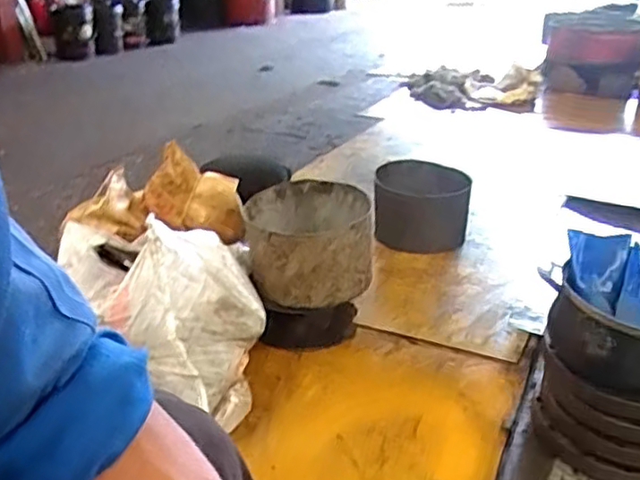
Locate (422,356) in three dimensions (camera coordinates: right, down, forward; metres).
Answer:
(0.218, 0.250, 1.373)

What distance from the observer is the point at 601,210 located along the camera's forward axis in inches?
76.29

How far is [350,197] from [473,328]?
0.412m

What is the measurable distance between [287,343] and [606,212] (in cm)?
110.3

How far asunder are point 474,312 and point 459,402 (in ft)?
1.047

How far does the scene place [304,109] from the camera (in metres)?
2.843

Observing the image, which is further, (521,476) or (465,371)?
(465,371)

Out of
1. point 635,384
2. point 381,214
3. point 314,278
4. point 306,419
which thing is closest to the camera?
point 635,384

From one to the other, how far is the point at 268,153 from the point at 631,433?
1855mm

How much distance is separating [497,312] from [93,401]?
1.277 meters

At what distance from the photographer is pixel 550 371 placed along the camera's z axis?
1.073 metres

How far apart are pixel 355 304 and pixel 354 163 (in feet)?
3.183

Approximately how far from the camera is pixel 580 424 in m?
1.009

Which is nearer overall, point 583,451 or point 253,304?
point 583,451

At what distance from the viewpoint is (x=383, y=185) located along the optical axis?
1765 mm

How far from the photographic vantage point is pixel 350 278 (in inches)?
53.36

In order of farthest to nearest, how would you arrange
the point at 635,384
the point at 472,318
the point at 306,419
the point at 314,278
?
the point at 472,318 > the point at 314,278 > the point at 306,419 > the point at 635,384

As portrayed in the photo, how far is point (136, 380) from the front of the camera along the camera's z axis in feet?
1.168

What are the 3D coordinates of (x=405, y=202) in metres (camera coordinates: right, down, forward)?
(0.234, -0.102, 1.748)

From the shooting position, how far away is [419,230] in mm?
1782

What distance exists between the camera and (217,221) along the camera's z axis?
147.5cm

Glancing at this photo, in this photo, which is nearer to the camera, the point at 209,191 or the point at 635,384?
the point at 635,384

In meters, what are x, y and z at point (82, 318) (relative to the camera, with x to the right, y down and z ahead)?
(-0.133, 0.044, 0.357)
